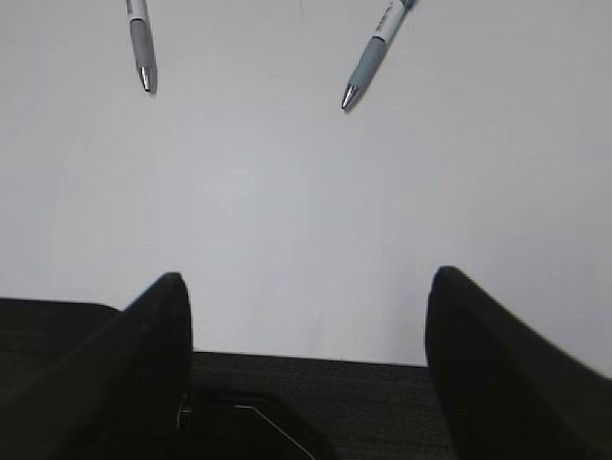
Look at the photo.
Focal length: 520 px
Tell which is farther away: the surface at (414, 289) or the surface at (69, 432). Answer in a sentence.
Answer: Out of the surface at (414, 289) and the surface at (69, 432), the one further from the camera is the surface at (414, 289).
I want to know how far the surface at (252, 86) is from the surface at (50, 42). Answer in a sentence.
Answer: The surface at (252, 86) and the surface at (50, 42) are 6.0 inches apart.
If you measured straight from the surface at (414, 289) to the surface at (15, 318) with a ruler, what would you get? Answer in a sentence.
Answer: The distance of the surface at (414, 289) from the surface at (15, 318) is about 39.5 inches.
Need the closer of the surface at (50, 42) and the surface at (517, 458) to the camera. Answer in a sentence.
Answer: Between the surface at (50, 42) and the surface at (517, 458), the lens is nearest to the surface at (517, 458).
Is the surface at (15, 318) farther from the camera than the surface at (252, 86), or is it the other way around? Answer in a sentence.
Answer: Given the surface at (15, 318) and the surface at (252, 86), the farther one from the lens is the surface at (15, 318).
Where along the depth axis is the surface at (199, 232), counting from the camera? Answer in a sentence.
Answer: In camera coordinates, the surface at (199, 232) has a depth of 13.1 inches.
